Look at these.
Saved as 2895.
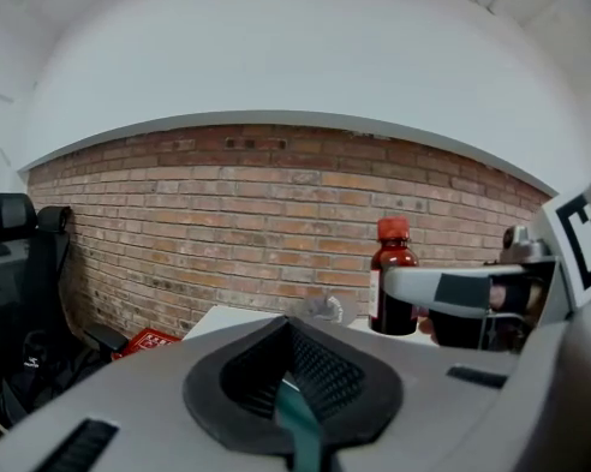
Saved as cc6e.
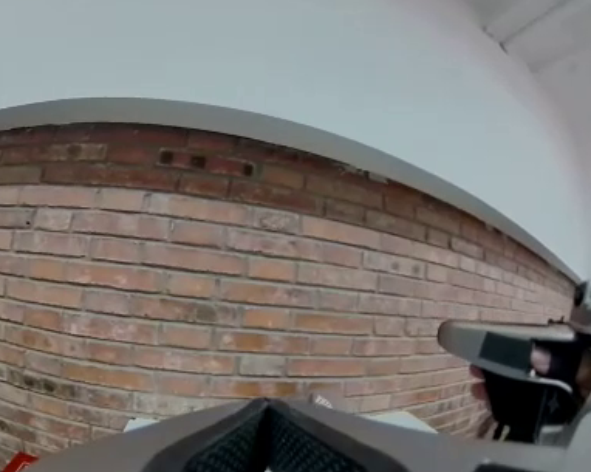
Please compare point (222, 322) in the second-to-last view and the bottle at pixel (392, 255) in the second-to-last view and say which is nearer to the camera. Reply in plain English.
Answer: That's the bottle at pixel (392, 255) in the second-to-last view.
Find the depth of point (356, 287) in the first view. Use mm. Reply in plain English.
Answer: About 654 mm from the camera.
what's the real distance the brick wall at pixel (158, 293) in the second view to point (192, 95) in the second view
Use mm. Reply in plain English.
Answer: Roughly 412 mm.
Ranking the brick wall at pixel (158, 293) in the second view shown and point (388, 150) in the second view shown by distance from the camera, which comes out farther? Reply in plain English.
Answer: It would be point (388, 150) in the second view shown.
